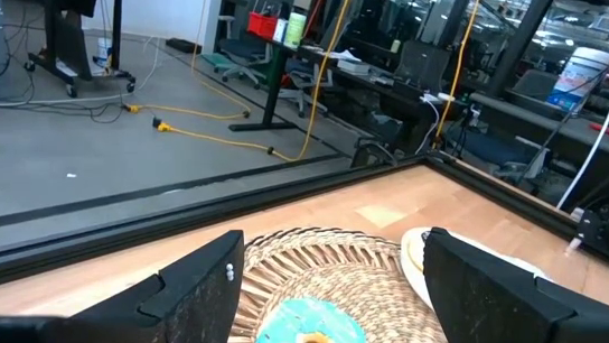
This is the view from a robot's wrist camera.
For this image, determine the depth of the point at (249, 108). (Unit: metres) Return JSON.
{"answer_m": 3.43}

For this image, determine the depth of the cyan donut at (310, 341). (Unit: metres) Return JSON.
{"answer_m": 0.25}

For this image, determine the depth of the point at (34, 144). (Unit: metres) Return JSON.
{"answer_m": 1.90}

For this image, determine the depth of the point at (69, 33). (Unit: metres) Return JSON.
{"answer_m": 2.59}

